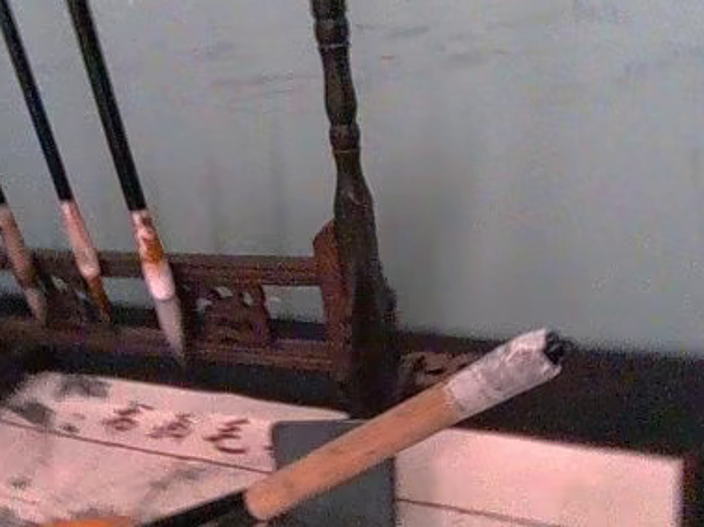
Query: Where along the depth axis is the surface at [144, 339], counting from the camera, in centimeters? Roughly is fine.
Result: About 38cm
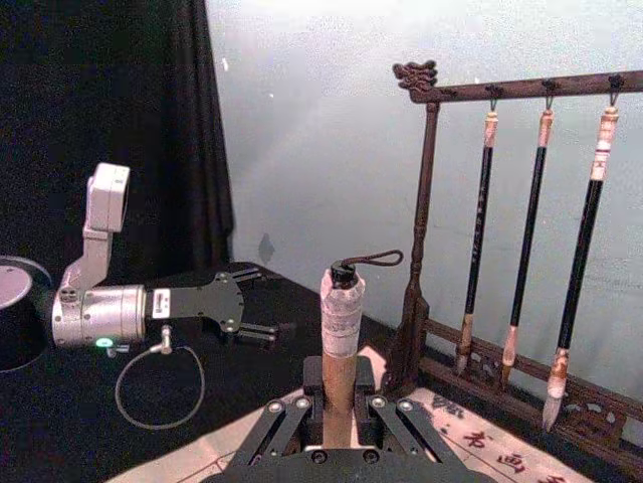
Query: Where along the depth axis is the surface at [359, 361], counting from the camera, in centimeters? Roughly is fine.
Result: About 15cm
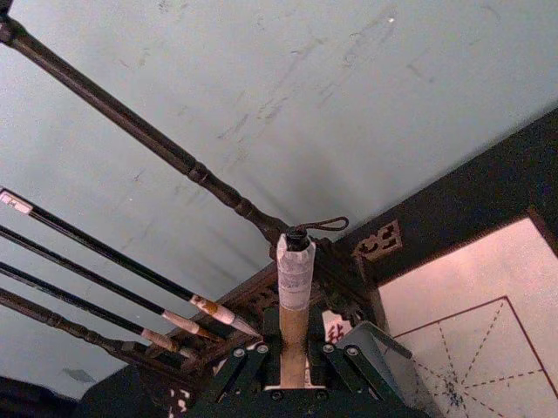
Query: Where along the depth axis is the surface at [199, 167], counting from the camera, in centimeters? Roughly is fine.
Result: About 22cm
